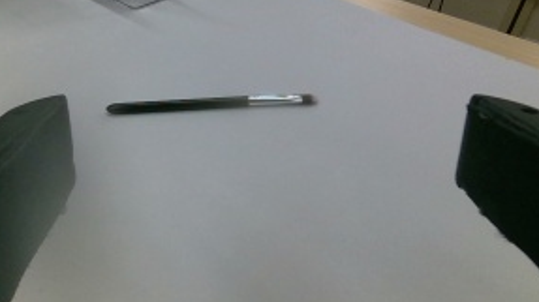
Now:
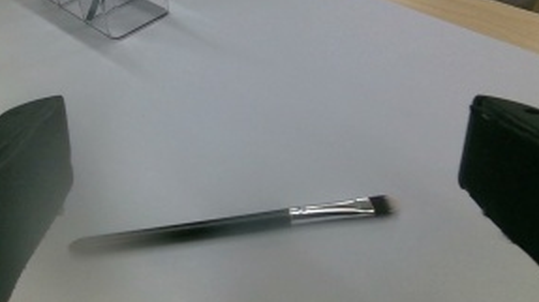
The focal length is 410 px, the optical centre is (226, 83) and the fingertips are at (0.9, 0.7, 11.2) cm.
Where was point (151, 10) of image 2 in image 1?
out of view
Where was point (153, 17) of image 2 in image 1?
out of view
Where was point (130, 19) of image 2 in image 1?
out of view
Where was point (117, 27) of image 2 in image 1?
[135, 1]
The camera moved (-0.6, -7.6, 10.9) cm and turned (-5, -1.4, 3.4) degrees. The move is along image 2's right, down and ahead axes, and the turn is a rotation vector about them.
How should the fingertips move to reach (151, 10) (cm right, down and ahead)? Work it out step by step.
Match in image 1: out of view, so can't triangulate
Depth by eye ≈ 33.0 cm
Right of the camera = (x − centre x) × depth / focal length = (151 − 226) × 33.0 / 410 = -6.0 cm
Down from the camera = (y − centre y) × depth / focal length = (10 − 83) × 33.0 / 410 = -5.9 cm
From the fingertips = (right, down, depth) − fingertips = (-6.0, -5.9, 33.0) − (0.9, 0.7, 11.2) = (-6.9, -6.6, 21.8) cm
Would closing now pinch that exact spot? no
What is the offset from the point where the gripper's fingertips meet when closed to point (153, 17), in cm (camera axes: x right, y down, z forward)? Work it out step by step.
Match in image 1: out of view, so can't triangulate
Depth by eye ≈ 33.4 cm
Right of the camera = (x − centre x) × depth / focal length = (153 − 226) × 33.4 / 410 = -5.9 cm
Down from the camera = (y − centre y) × depth / focal length = (17 − 83) × 33.4 / 410 = -5.4 cm
From the fingertips = (right, down, depth) − fingertips = (-5.9, -5.4, 33.4) − (0.9, 0.7, 11.2) = (-6.8, -6.1, 22.2) cm
Would closing now pinch that exact spot? no
